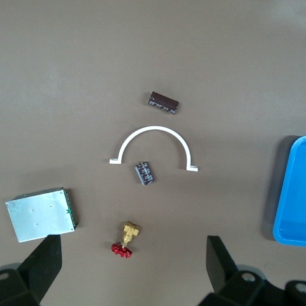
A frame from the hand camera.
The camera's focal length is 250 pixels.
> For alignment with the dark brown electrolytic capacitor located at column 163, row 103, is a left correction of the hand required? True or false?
false
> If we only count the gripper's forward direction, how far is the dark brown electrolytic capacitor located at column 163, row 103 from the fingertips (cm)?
37.7 centimeters
